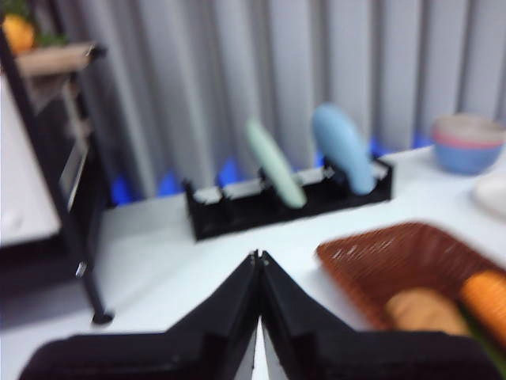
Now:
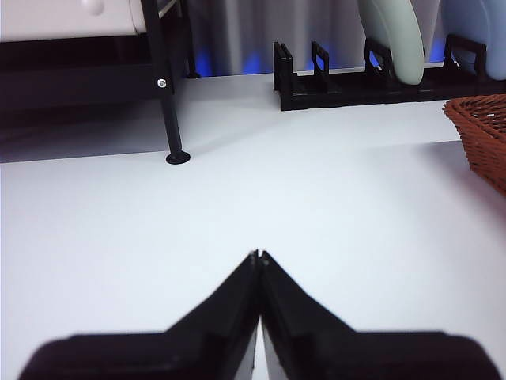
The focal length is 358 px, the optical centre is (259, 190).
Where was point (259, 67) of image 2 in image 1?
[173, 187]
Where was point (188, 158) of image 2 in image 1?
[113, 317]
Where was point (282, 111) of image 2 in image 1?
[196, 242]
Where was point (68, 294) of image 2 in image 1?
out of view
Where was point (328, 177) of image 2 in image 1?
hidden
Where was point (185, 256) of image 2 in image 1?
out of view
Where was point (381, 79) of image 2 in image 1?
[274, 202]
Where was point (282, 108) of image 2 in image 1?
[195, 240]
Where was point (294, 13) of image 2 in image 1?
[197, 144]
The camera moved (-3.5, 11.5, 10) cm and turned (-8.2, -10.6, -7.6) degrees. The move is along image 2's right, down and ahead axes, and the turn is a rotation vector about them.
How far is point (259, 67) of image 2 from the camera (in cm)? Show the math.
In image 1: (173, 187)
Lens distortion: small
Without the rotation = (173, 187) rotated by (8.2, 10.6, 7.6) degrees = (245, 129)
Disparity in y = 129 - 67 = 62 px
Pixels from centre = 129 - 190 = -61 px
Depth = (focal length * move down - pixels from centre * move ahead) / disparity = (358 * 11.5 - (-61) * 10) / 62 = (4117 - (-610)) / 62 = 4727 / 62 = 76.2 cm
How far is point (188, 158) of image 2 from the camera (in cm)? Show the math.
In image 1: (113, 317)
Lens distortion: small
Without the rotation = (113, 317) rotated by (8.2, 10.6, 7.6) degrees = (178, 242)
Disparity in y = 242 - 158 = 84 px
Pixels from centre = 242 - 190 = 52 px
Depth = (focal length * move down - pixels from centre * move ahead) / disparity = (358 * 11.5 - 52 * 10) / 84 = (4117 - 520) / 84 = 3597 / 84 = 42.8 cm
